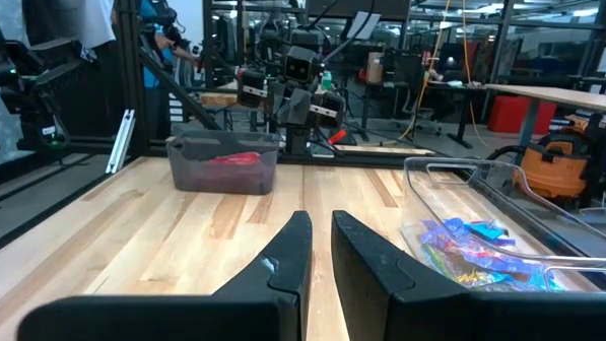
I'd like the distance from the camera to the surface at (470, 244). Report lengths in centimeters. 39.3 cm
I'd like the distance from the camera to the surface at (531, 129). Report lengths in centimeters. 344.0 cm
I'd like the distance from the camera to the surface at (239, 266). Report lengths in centimeters. 39.2 cm
